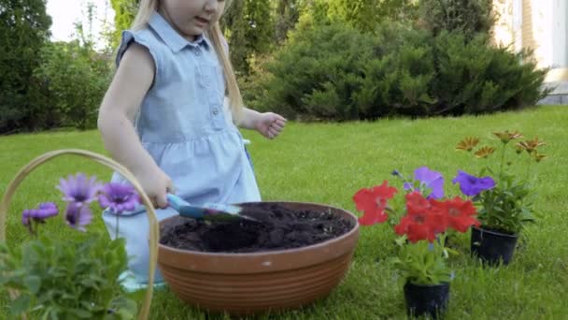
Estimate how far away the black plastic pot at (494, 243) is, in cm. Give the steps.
Opposite edges: (470, 245), (516, 245)
True size ≈ 16.2 cm
Apparent size = 516 - 470 = 46 px
Focal length ≈ 540 px
Depth = focal length · true size / apparent size = 540 · 16.2 / 46 = 190.2 cm
